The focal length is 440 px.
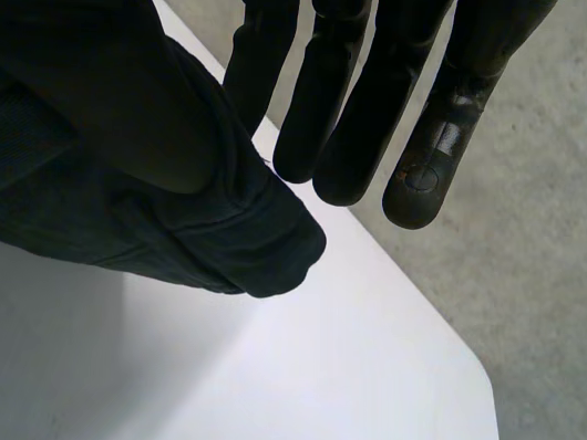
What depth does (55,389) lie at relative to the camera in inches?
8.49

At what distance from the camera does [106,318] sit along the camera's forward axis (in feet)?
0.86

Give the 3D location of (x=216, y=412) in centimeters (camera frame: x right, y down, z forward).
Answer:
(-5.0, 12.4, 27.9)

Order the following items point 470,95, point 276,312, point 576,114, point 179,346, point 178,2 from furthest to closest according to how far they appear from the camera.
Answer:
point 178,2
point 576,114
point 276,312
point 179,346
point 470,95

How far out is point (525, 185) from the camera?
62.4 centimetres

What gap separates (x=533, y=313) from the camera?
67.1 cm

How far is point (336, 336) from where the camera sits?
0.44 metres

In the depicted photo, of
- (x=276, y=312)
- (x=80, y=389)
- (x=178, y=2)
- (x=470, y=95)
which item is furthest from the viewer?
(x=178, y=2)

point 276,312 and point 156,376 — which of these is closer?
point 156,376

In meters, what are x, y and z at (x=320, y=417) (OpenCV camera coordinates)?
(0.022, 0.158, 0.351)

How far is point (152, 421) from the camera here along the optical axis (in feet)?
0.80

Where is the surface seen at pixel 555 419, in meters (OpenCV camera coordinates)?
(0.416, 0.318, 0.706)

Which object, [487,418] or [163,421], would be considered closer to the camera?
[163,421]

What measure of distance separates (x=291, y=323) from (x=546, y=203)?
17.19 inches

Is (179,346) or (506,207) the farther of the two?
(506,207)

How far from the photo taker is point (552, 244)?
0.64 meters

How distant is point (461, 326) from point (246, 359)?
0.49 m

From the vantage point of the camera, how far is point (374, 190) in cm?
69.5

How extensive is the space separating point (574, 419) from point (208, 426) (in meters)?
0.68

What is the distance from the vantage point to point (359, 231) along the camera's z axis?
0.69 m

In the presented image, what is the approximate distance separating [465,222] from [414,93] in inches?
8.17

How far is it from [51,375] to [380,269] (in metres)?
0.50

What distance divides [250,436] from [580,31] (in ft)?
1.99
